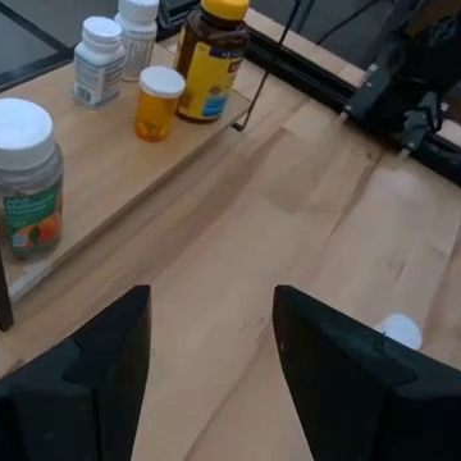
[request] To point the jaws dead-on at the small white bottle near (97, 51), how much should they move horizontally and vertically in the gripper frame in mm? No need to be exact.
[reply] 94 mm left and 87 mm up
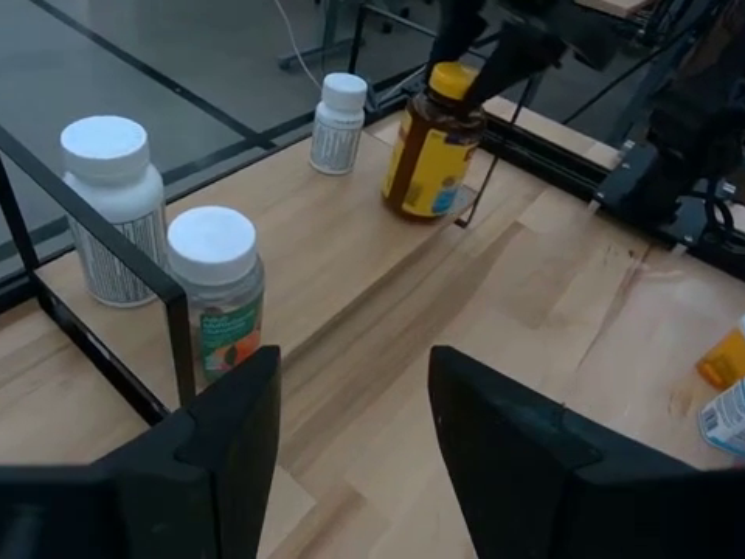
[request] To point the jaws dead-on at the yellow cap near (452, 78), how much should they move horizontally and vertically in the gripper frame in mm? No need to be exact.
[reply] 103 mm right and 74 mm up
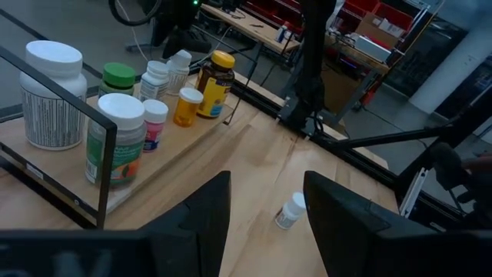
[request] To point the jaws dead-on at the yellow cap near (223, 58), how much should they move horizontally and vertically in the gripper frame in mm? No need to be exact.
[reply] 59 mm left and 40 mm up
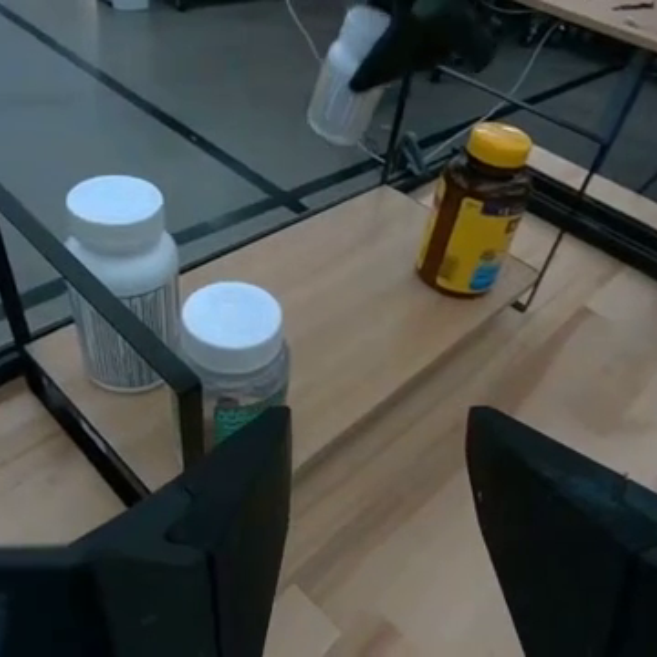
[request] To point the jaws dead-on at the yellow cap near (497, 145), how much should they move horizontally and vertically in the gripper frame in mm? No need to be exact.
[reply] 111 mm right and 38 mm up
